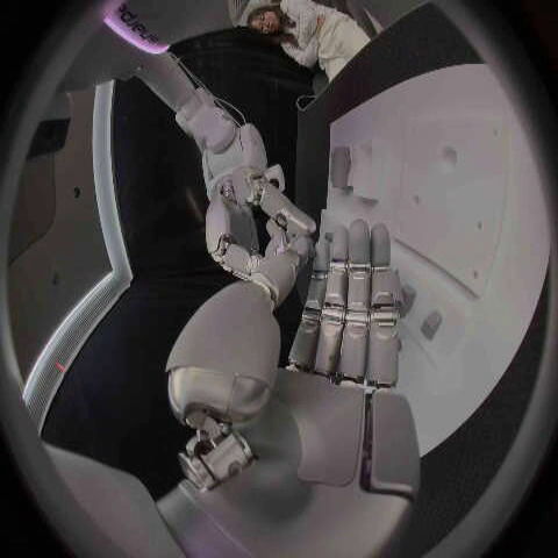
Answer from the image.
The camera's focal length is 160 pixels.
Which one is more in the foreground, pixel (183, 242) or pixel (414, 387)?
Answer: pixel (414, 387)
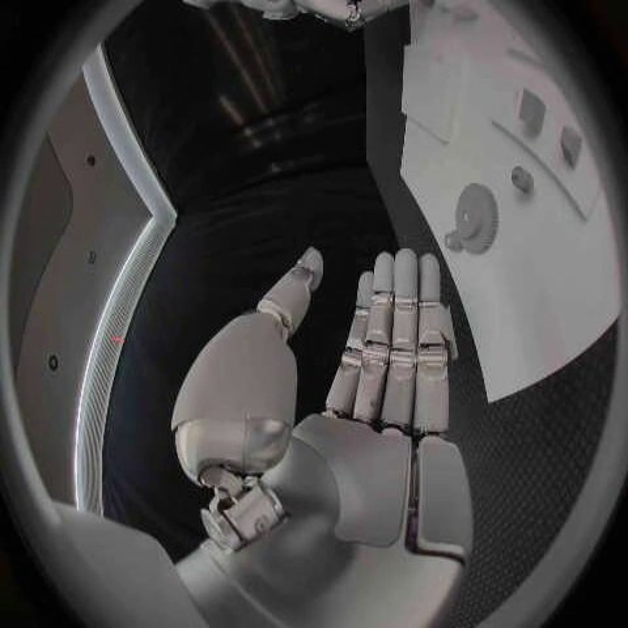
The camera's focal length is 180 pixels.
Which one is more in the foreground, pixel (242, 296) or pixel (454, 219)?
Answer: pixel (454, 219)
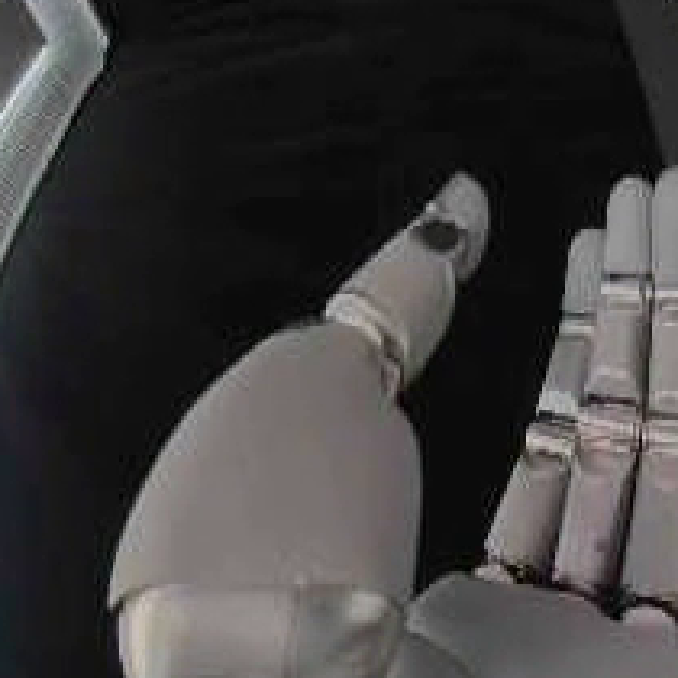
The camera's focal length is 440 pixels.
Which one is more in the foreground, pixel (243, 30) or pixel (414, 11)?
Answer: pixel (414, 11)
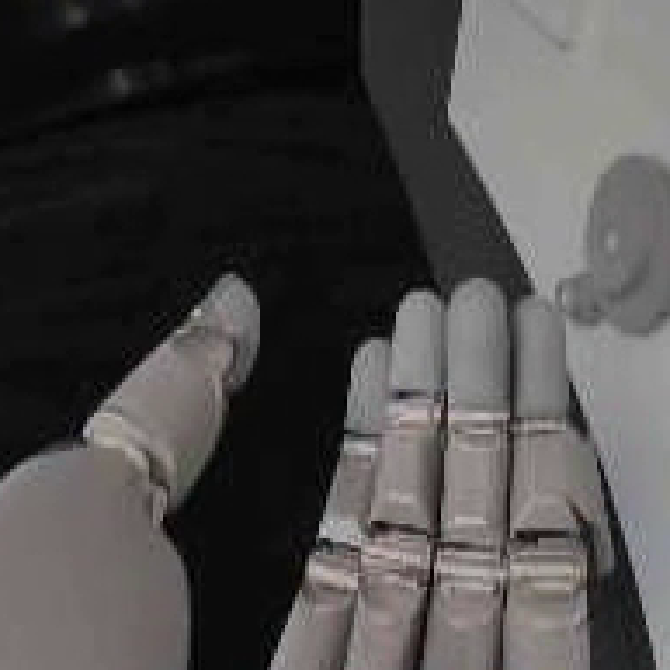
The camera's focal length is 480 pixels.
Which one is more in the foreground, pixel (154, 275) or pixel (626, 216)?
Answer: pixel (626, 216)
